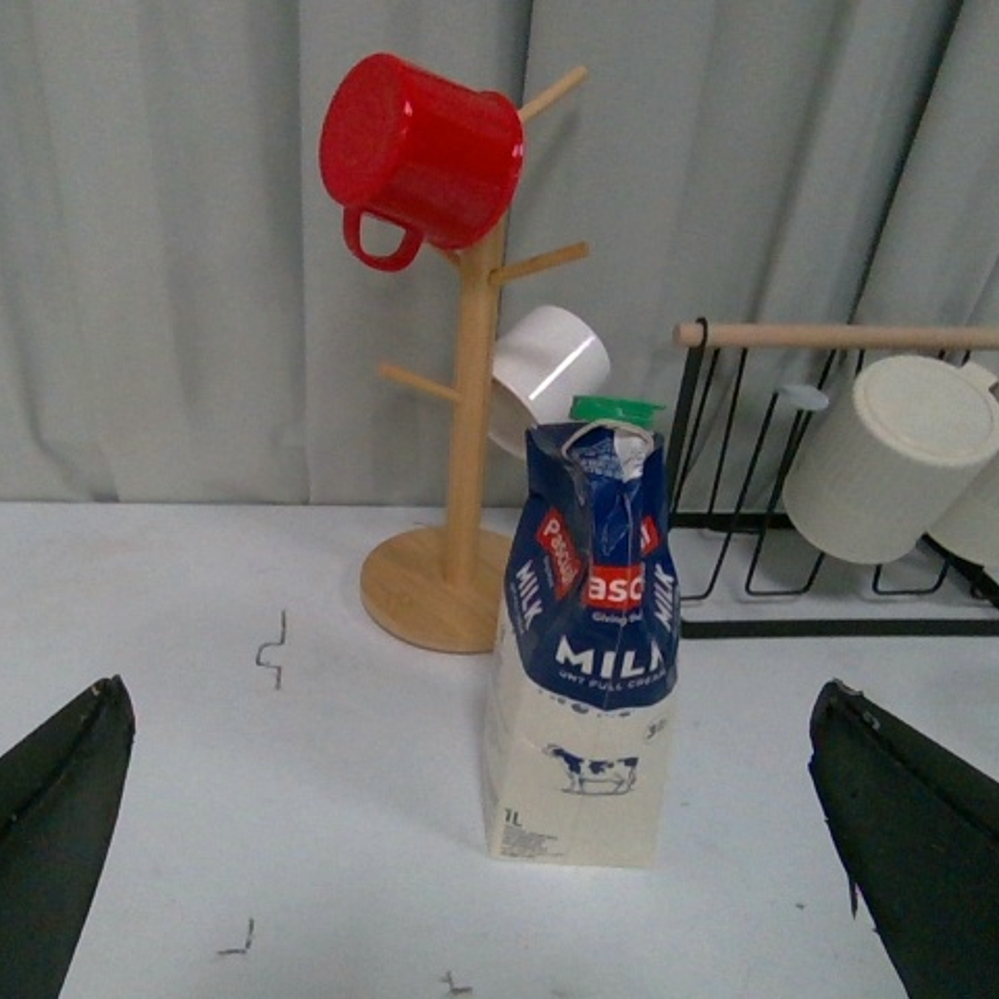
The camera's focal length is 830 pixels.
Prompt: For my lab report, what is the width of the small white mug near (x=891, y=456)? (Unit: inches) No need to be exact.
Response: 3 inches

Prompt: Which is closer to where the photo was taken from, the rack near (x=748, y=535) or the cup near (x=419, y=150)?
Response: the cup

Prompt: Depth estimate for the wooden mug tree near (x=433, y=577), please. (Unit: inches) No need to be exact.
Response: 21 inches

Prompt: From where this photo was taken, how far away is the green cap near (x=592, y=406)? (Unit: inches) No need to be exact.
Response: 12 inches

